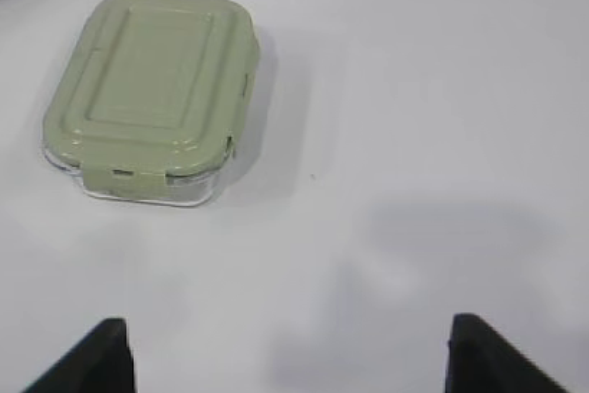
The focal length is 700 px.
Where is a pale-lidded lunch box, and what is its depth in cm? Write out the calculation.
Location: (144, 120)
Endpoints: (63, 77), (244, 115)
Size in pixels = √((244 - 63)² + (115 - 77)²) = 185 px
Physical size ≈ 10.6 cm
Distance = focal length · physical size / size in pixels = 700 · 10.6 / 185 = 40.1 cm
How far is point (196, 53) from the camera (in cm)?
40.7
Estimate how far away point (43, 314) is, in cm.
37.7
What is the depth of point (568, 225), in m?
0.42
